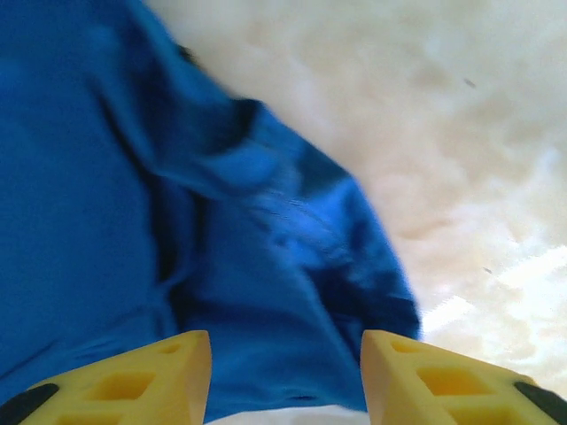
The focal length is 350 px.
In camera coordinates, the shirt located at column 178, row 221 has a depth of 17.6cm.
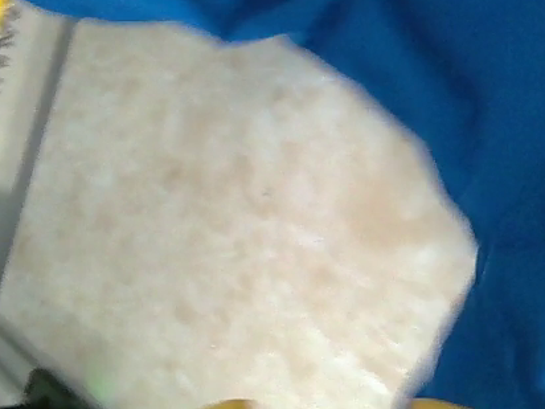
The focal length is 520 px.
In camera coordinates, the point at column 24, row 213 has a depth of 61.4cm.
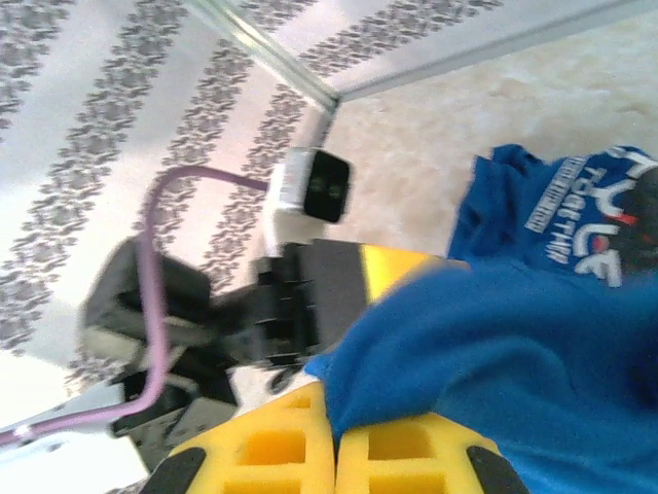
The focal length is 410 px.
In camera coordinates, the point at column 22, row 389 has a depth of 59.7cm.
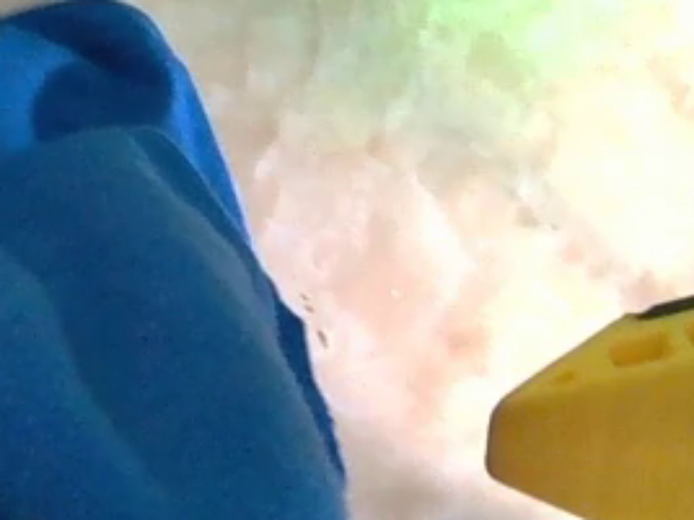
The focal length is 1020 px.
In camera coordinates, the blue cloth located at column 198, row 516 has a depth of 8.5cm.
